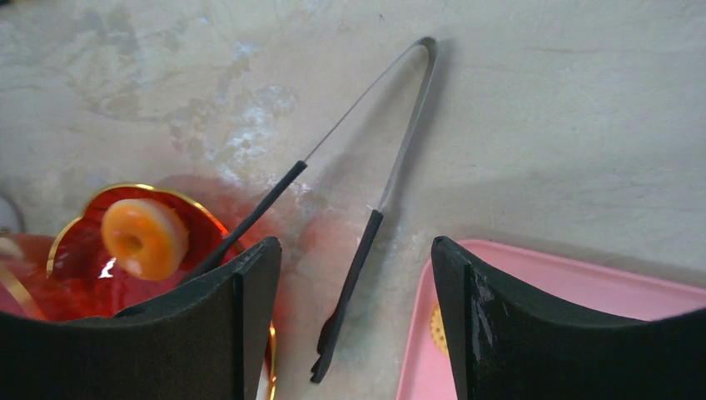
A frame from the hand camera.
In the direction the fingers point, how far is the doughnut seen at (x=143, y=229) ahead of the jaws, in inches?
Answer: ~2.9 inches.
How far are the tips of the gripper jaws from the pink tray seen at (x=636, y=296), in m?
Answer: ~0.170 meters.
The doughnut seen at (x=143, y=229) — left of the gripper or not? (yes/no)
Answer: Yes.
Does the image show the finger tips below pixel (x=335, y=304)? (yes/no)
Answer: No.
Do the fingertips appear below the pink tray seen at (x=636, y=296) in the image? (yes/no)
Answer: No.
